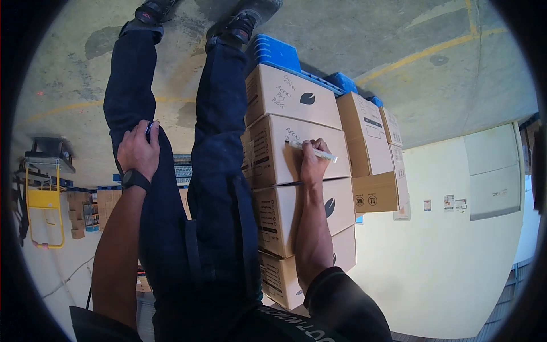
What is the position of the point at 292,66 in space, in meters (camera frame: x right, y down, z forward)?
(0.049, -0.358, 0.534)

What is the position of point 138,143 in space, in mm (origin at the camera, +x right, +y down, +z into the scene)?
(-265, -51, 252)

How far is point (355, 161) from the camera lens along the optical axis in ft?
2.21

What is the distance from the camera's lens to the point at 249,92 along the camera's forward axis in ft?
1.66

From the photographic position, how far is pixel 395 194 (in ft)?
2.75

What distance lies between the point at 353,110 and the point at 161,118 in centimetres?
118.5

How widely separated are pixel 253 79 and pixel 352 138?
1.504ft

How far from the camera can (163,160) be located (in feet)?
1.08

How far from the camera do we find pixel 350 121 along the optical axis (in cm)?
68.2

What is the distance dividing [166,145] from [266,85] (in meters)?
0.31

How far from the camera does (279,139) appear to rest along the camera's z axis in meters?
0.44

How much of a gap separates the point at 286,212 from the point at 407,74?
1033mm

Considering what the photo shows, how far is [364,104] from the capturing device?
2.382ft

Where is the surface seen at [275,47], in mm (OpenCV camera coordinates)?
(-9, -424, 501)

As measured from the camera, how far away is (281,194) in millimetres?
421

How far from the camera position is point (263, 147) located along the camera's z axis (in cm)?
46.4

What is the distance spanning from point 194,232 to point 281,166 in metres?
0.25

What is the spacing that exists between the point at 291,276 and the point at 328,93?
2.163 ft
